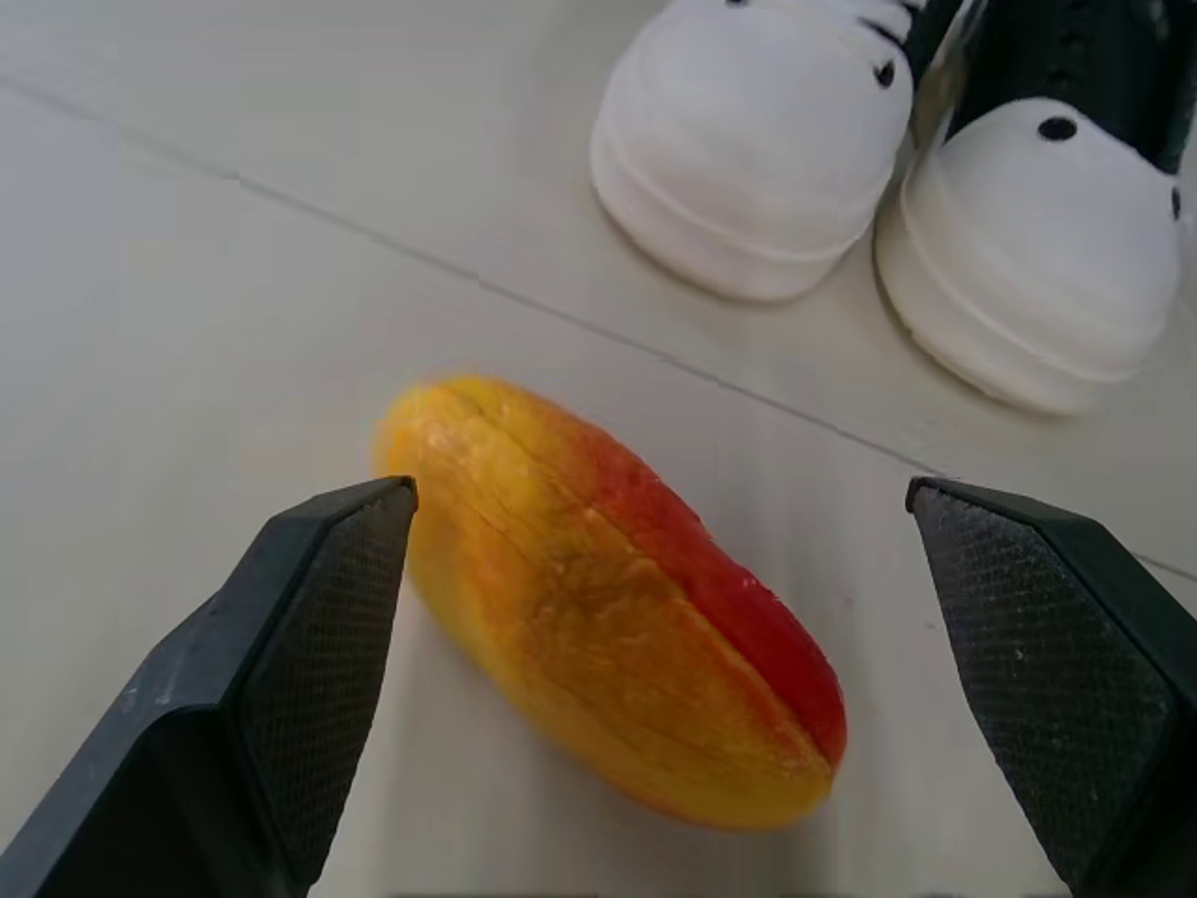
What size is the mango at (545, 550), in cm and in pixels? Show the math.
Real size: about 10.2 cm
Endpoints: (398, 400), (804, 814)
Size in the image = sqrt((804 - 398)^2 + (814 - 400)^2) = 580 px
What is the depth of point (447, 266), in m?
0.209
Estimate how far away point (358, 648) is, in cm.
8.0
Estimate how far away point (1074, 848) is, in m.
0.066
